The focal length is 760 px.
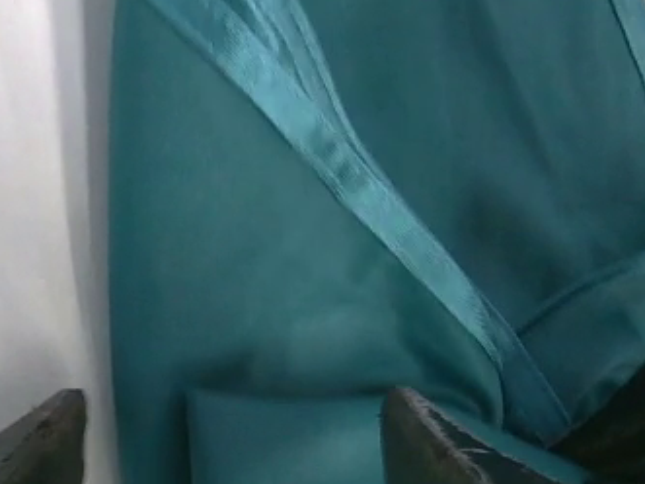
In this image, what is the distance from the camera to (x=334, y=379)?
0.624 feet

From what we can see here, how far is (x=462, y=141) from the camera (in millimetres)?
229

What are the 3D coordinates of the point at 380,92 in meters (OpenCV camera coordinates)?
(0.015, -0.039, 0.210)

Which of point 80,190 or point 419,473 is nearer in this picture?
point 419,473

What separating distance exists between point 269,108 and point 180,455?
80mm

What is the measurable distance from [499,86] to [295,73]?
0.085m

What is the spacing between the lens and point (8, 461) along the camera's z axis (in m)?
0.099

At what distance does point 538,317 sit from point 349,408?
90 mm

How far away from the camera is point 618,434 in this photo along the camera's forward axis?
0.691 ft

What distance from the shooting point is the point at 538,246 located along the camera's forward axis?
251 millimetres

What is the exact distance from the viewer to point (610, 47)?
10.88 inches

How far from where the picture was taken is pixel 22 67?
0.142 m

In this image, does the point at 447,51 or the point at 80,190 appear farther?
the point at 447,51

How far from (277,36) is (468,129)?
7.7cm

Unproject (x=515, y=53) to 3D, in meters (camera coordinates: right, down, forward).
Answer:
(0.057, -0.056, 0.243)

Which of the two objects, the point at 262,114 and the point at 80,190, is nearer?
the point at 80,190

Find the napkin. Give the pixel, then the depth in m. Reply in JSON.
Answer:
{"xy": [427, 94], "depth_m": 0.221}

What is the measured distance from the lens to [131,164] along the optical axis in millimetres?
155
